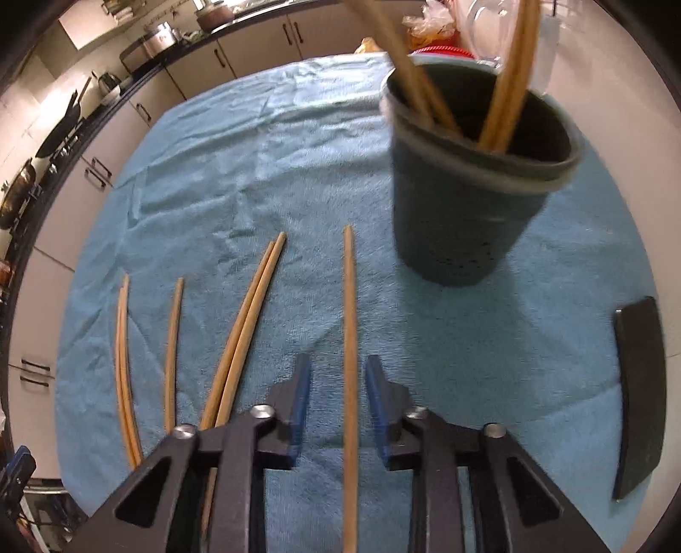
Query: So which is further, the blue cloth at (298, 170) or the dark holder at (468, 204)?
Result: the blue cloth
Query: Tell me the distance between the spot at (138, 163) and the blue cloth at (298, 170). Roughly is fine.
Result: 31 cm
Query: What is the depth value of the spot at (491, 391)? Roughly is fine.
Result: 12 cm
Query: Estimate the camera's range to the spot at (138, 163). Roughly is fine.
Result: 29 cm
Query: What depth does the camera see the spot at (224, 411) at? Roughly is fine.
Result: 14 cm
Query: I need to know which of the spot at (343, 169) and the spot at (381, 352) is farther from the camera.
Result: the spot at (343, 169)
